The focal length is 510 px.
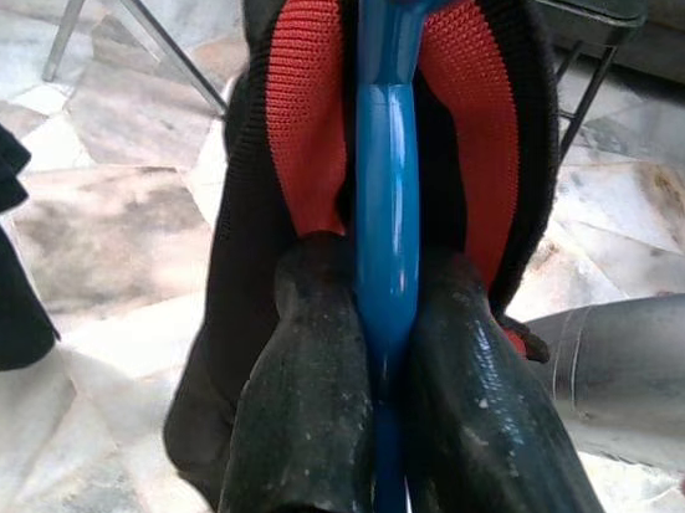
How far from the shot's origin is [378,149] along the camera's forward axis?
73 millimetres

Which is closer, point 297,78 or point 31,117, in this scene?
point 297,78

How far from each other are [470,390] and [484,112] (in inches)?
1.92

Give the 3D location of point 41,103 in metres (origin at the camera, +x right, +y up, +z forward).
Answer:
(-0.664, 0.337, 1.086)

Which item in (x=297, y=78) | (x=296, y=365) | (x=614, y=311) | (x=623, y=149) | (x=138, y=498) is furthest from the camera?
(x=623, y=149)

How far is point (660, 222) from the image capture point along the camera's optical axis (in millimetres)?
1127

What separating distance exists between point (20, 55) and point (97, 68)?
18.5 cm

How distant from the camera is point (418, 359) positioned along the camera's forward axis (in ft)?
0.228

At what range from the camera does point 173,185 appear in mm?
1013

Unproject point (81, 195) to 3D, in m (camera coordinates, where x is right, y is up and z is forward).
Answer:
(-0.514, 0.119, 0.977)

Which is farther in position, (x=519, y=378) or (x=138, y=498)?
(x=138, y=498)

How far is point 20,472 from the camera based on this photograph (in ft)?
2.393

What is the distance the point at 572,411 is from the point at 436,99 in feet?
0.884

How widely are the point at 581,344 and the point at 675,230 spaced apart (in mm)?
1023

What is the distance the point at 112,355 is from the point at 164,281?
154 mm

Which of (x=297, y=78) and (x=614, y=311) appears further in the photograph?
(x=614, y=311)

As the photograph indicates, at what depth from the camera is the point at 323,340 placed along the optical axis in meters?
0.066

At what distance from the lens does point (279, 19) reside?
0.080 m

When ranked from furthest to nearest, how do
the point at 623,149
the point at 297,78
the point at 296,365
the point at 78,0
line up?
1. the point at 623,149
2. the point at 78,0
3. the point at 297,78
4. the point at 296,365

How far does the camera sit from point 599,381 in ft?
0.929

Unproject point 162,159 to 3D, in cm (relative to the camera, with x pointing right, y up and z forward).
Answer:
(-37.8, 20.2, 104.3)

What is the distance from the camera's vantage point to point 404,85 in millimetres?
74

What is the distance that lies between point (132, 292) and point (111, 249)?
4.09 inches
